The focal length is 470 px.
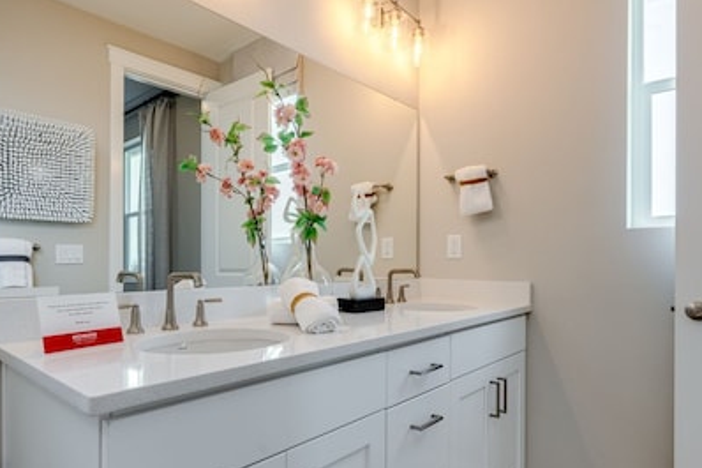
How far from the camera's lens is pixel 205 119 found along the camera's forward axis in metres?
1.46

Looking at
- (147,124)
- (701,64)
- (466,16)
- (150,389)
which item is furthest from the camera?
(466,16)

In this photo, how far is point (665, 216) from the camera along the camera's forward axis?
1914 millimetres

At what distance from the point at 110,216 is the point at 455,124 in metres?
1.70

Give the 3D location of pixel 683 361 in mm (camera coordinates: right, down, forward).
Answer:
(1069, 421, 1660)

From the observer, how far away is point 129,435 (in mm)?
672

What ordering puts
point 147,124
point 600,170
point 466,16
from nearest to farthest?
1. point 147,124
2. point 600,170
3. point 466,16

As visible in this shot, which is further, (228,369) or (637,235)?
(637,235)

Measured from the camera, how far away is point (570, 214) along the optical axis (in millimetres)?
2041

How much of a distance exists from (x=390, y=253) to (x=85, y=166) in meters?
1.42

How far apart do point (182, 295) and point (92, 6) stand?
0.81m

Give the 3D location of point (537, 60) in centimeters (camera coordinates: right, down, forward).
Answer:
(77, -73, 216)

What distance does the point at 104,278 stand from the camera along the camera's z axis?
116cm

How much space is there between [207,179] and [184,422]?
0.88 m

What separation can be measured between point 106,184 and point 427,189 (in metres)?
1.61

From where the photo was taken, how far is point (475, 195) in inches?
86.8

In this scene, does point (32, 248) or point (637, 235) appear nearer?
point (32, 248)

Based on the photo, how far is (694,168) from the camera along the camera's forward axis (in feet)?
5.46

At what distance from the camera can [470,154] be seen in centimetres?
230

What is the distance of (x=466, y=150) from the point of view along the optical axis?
2316mm

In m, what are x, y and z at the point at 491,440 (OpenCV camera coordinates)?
(0.50, 0.76, 1.76)

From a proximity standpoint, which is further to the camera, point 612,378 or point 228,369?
point 612,378

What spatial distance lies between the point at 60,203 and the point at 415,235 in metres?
1.68
